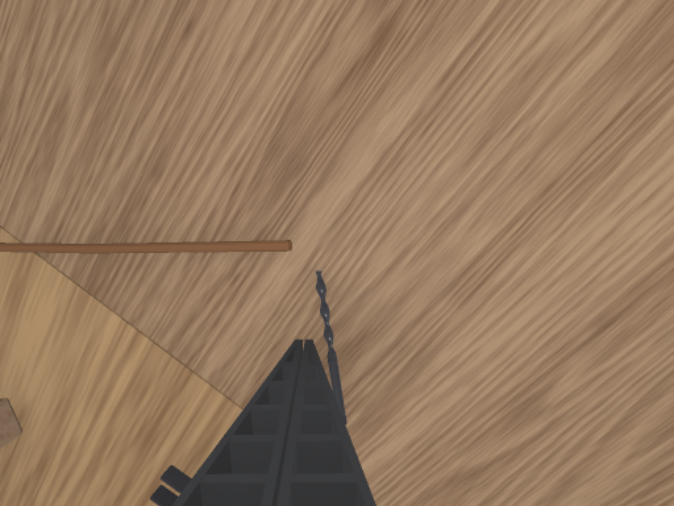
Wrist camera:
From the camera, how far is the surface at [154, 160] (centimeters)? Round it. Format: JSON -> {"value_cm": 13}
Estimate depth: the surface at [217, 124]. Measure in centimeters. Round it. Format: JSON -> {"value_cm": 12}
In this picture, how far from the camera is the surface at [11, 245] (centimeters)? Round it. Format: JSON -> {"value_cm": 15}
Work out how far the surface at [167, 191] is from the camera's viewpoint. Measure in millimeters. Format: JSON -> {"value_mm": 132}
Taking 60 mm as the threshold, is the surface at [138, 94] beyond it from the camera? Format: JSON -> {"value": true}
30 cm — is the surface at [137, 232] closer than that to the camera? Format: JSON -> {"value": true}
